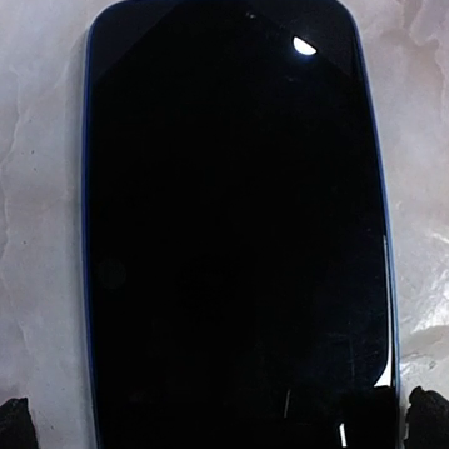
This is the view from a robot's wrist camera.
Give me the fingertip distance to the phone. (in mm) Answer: 37 millimetres.
